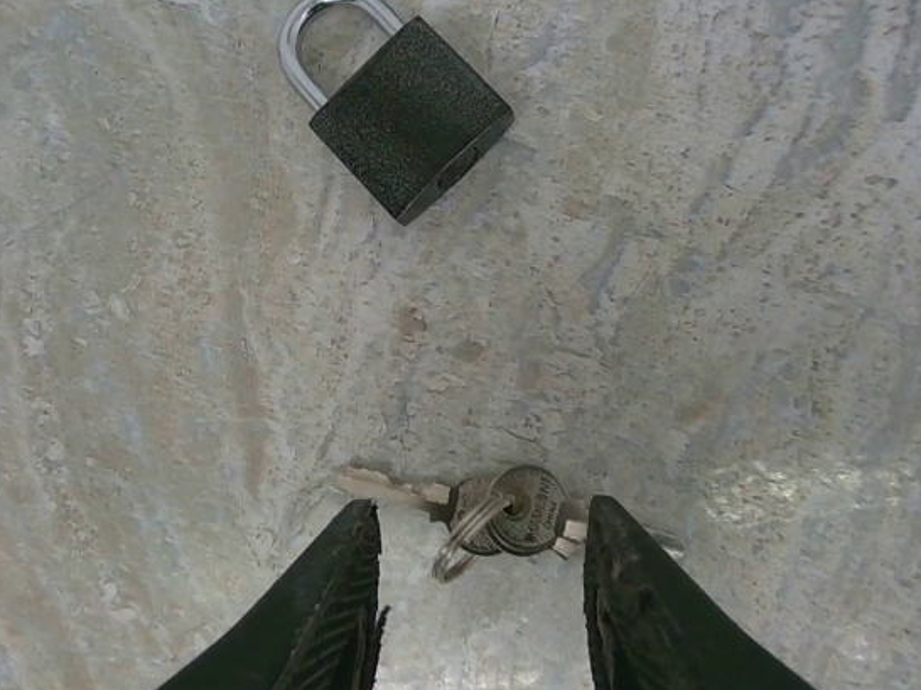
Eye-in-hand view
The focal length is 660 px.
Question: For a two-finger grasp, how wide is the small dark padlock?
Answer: 3.1 cm

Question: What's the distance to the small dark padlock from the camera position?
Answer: 13.0 cm

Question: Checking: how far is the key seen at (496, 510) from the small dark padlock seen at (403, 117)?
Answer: 8.1 cm

